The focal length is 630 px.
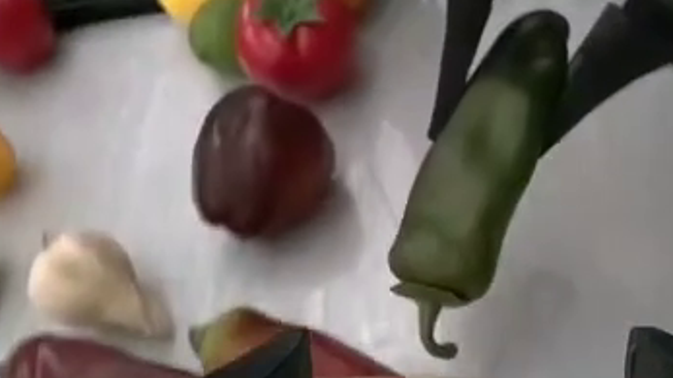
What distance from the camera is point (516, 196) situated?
0.214m

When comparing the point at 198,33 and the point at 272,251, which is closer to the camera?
the point at 272,251

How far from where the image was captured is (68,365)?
29.2 centimetres

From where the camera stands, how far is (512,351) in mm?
272

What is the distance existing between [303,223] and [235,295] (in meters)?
0.053

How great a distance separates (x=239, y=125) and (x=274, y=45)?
0.222 ft

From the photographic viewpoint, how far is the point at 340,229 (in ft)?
1.127

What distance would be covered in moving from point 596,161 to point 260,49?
0.195 m

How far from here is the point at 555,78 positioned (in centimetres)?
21.8

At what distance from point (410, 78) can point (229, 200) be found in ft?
0.508

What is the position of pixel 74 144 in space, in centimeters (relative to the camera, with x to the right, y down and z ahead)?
(-17.3, -2.8, 44.7)

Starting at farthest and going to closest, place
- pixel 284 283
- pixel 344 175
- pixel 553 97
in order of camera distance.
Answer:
1. pixel 344 175
2. pixel 284 283
3. pixel 553 97

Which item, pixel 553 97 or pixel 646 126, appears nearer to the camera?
pixel 553 97

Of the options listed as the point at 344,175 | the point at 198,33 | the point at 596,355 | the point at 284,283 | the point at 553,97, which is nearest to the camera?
the point at 553,97

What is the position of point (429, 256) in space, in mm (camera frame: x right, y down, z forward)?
(32, 23, 209)

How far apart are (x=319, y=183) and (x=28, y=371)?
0.524ft

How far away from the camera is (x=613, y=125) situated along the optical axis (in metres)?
0.339

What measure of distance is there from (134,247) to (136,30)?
215mm

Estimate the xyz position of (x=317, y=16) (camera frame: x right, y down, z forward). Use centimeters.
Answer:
(-0.9, -9.5, 36.2)

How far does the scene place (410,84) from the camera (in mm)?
402

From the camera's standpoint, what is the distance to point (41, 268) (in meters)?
0.311

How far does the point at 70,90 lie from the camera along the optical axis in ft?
1.601

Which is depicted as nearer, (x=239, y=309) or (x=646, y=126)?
(x=239, y=309)
